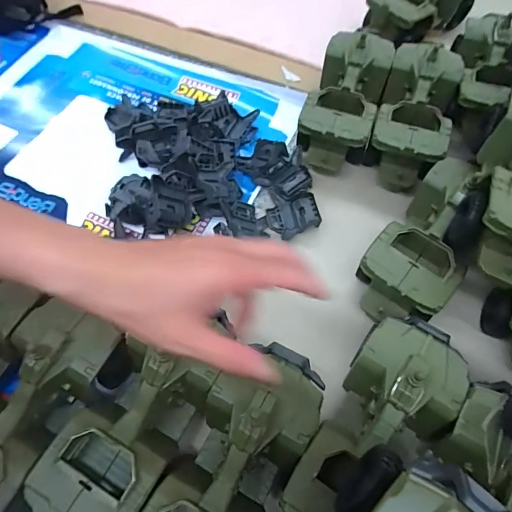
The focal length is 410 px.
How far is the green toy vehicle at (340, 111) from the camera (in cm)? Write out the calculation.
Edge pixels: (363, 30), (321, 173)
True size ≈ 17.6 cm
Size in pixels = sqrt((363 - 321)^2 + (173 - 30)^2) = 149 px
Distance from the camera = focal length * true size / size in pixels = 410 * 17.6 / 149 = 48.4 cm
